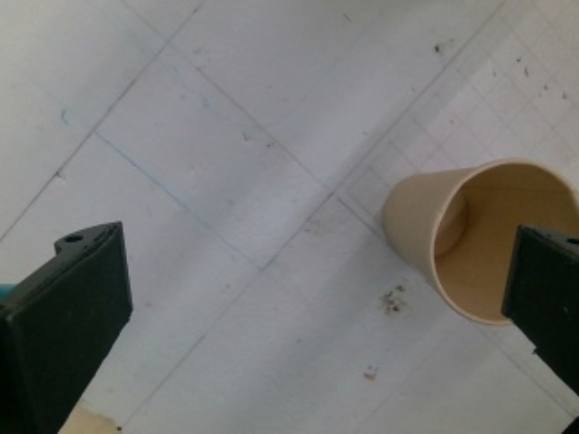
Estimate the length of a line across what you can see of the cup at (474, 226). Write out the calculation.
Physical size ≈ 6.5 cm
Edge pixels: (428, 279), (532, 163)
Size in the image = sqrt((532 - 428)^2 + (279 - 163)^2) = 156 px
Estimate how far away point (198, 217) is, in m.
0.23
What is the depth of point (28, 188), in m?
0.21
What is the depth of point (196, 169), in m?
0.22
